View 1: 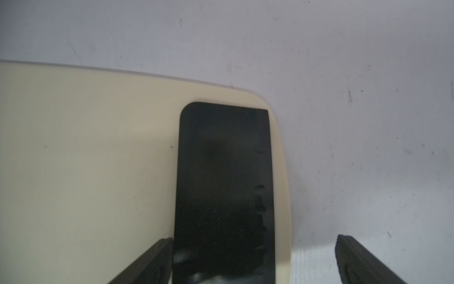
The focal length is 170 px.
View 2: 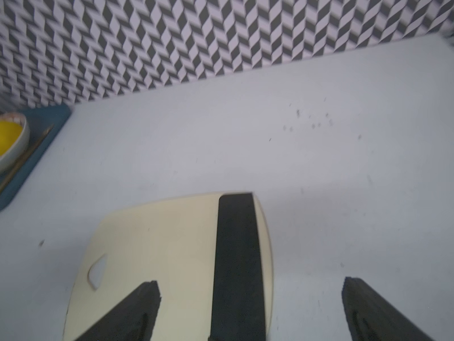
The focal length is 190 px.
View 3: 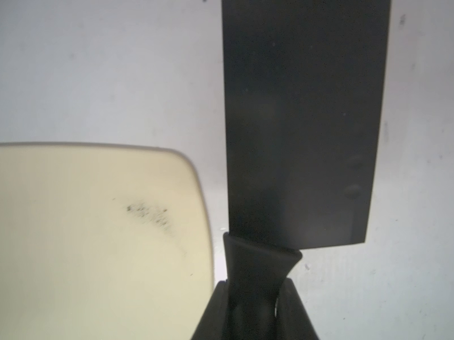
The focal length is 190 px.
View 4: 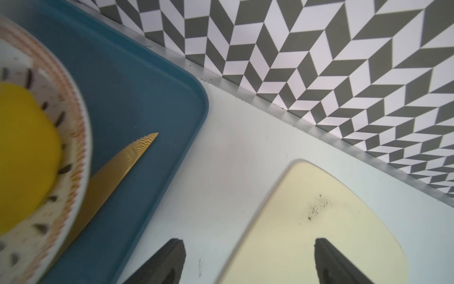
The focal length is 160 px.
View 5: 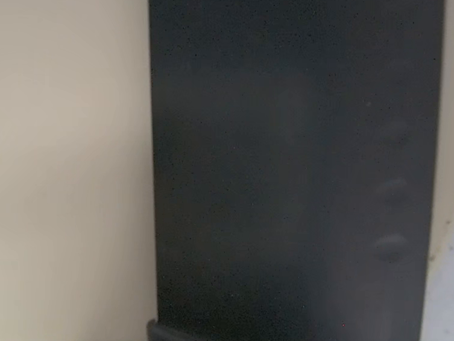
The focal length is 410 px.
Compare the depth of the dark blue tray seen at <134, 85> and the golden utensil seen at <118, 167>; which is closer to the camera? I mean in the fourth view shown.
The golden utensil is closer.

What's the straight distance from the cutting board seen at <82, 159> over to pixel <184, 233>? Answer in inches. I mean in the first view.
Roughly 2.8 inches in a straight line.

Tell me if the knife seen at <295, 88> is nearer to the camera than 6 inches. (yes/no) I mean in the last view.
Yes.

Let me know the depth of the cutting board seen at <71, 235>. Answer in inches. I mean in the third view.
Roughly 6.5 inches.

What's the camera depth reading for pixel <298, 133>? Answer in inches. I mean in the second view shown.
I'd estimate 13.4 inches.

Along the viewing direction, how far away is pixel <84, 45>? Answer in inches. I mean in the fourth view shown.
About 6.8 inches.

